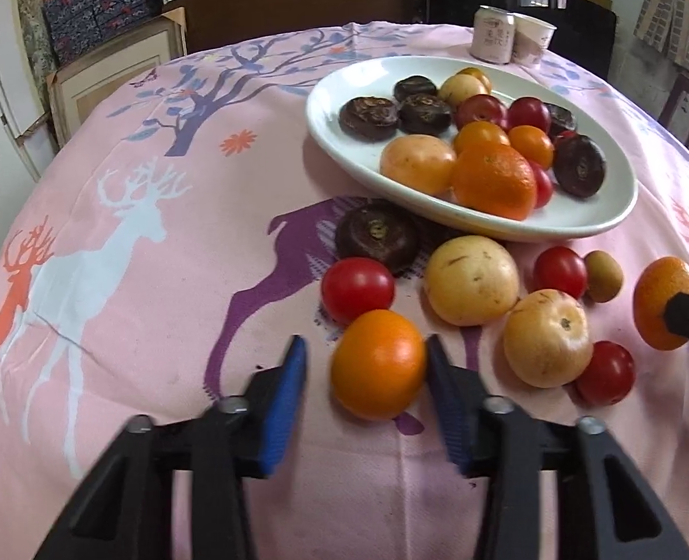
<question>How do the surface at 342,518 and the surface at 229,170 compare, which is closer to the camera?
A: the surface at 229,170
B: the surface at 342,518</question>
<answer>B</answer>
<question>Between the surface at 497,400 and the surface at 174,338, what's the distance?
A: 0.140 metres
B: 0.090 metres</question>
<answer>A</answer>
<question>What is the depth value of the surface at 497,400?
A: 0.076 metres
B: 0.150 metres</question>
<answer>A</answer>
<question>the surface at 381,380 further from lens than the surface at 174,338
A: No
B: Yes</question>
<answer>A</answer>
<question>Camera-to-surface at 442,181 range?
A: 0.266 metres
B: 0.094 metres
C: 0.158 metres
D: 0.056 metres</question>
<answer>C</answer>
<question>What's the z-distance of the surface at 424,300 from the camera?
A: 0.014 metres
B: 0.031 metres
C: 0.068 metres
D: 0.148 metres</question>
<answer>D</answer>
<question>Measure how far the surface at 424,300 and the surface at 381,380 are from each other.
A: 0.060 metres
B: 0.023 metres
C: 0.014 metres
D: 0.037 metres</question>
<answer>A</answer>
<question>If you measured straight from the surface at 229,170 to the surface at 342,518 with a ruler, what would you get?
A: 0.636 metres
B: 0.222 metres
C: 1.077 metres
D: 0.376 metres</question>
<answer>B</answer>
